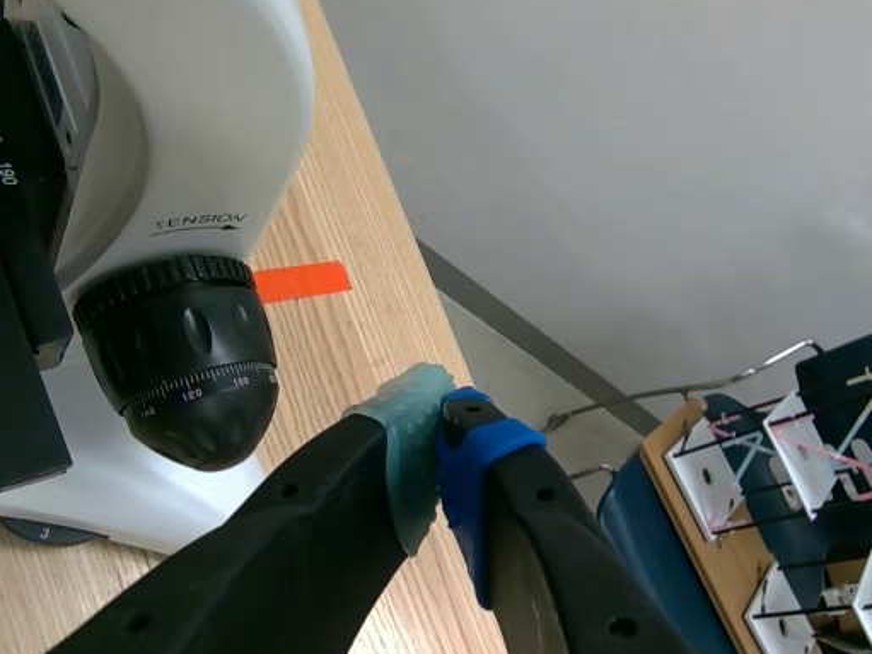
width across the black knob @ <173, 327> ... 0.051 m
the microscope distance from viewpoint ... 0.150 m
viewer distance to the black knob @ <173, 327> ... 0.194 m
